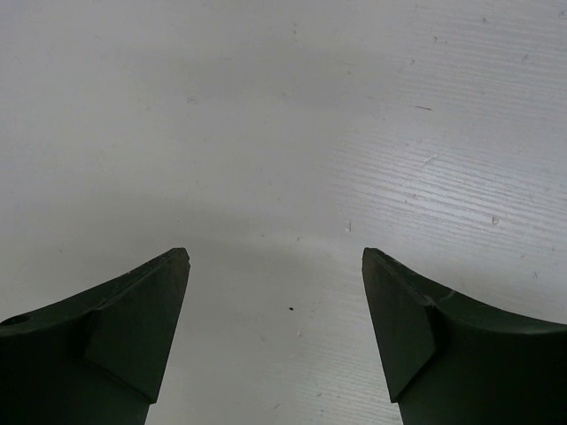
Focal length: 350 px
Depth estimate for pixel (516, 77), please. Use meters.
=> From the lens, pixel (516, 77) is about 0.21 m away.
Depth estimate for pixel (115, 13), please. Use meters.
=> From the lens, pixel (115, 13) is about 0.23 m away.
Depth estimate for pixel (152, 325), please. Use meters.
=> From the lens, pixel (152, 325) is about 0.11 m away.
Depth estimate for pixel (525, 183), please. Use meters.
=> From the lens, pixel (525, 183) is about 0.21 m away.
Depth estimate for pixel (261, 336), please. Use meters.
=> From the lens, pixel (261, 336) is about 0.23 m away.
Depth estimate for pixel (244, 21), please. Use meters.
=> From the lens, pixel (244, 21) is about 0.23 m away.
